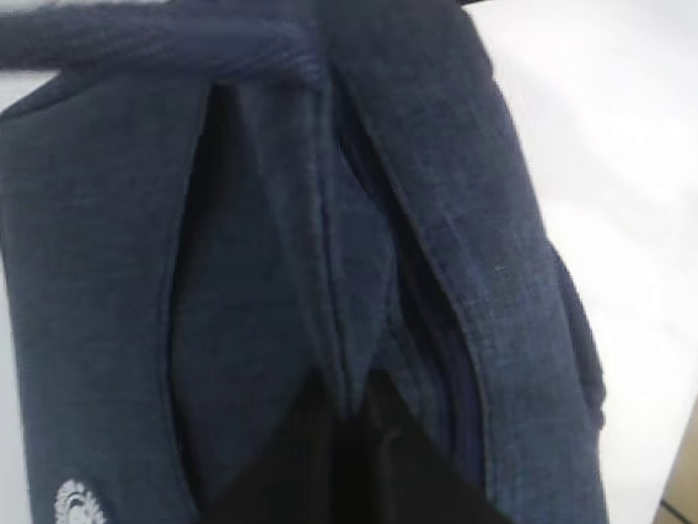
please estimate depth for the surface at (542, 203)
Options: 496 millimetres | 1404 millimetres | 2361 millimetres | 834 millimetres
496 millimetres
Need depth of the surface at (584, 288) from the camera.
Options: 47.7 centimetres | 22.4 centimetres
47.7 centimetres
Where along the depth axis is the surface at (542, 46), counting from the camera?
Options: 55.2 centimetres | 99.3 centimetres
55.2 centimetres
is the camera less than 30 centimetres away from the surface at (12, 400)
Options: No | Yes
No
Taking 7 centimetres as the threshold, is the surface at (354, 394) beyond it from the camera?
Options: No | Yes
Yes
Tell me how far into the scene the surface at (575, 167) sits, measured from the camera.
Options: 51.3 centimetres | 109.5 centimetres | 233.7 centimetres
51.3 centimetres
